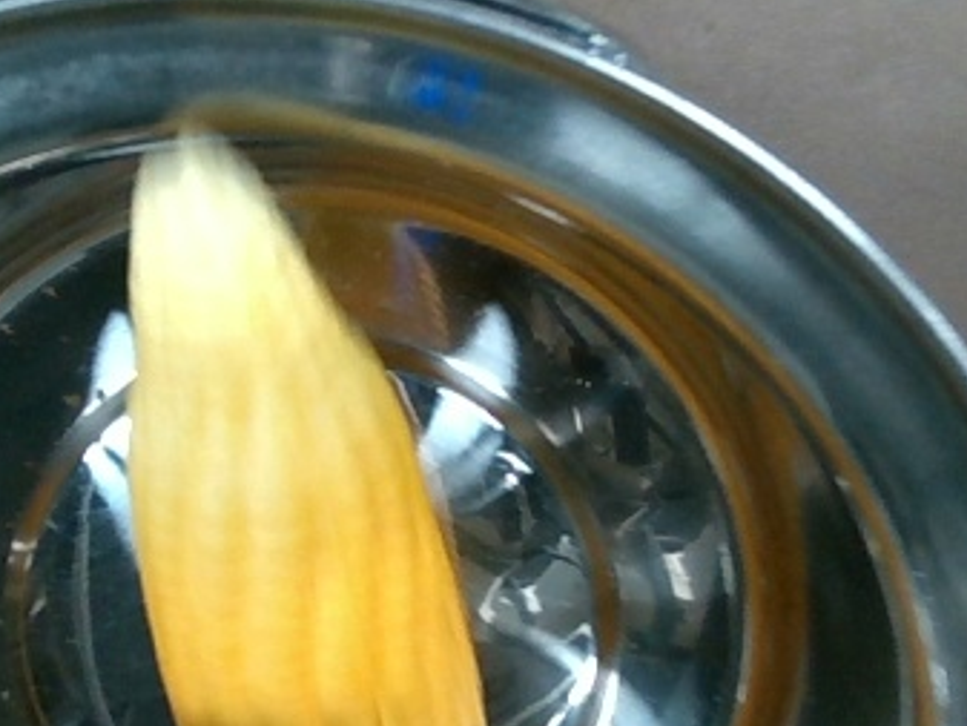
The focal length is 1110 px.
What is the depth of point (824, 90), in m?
0.259
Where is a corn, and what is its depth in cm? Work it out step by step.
Location: (294, 549)
Edges: (152, 638), (451, 567)
Apparent size = √((451 − 152)² + (638 − 567)²) = 307 px
Actual size ≈ 4.6 cm
Distance from the camera = focal length × actual size / apparent size = 1110 × 4.6 / 307 = 16.6 cm
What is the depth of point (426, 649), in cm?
16.9
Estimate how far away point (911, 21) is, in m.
0.256
